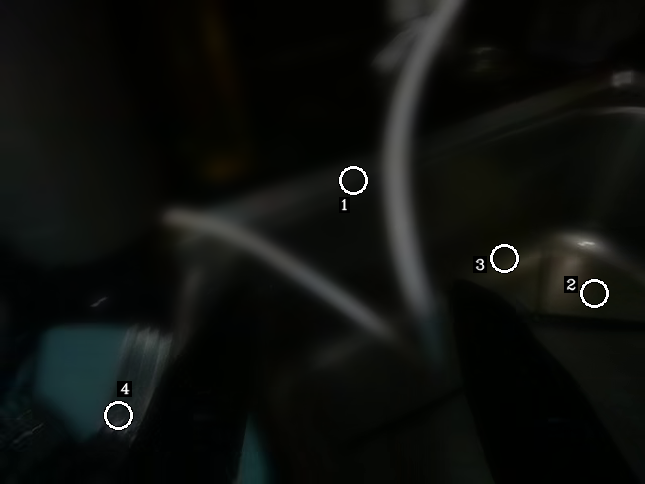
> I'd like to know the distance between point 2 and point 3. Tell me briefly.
About 10.8 cm, straight-line.
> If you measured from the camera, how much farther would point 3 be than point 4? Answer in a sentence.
Depth difference is 32.1 cm.
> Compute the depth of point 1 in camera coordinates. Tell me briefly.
Roughly 34.7 cm.
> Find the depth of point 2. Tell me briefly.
Maybe 47.1 cm.
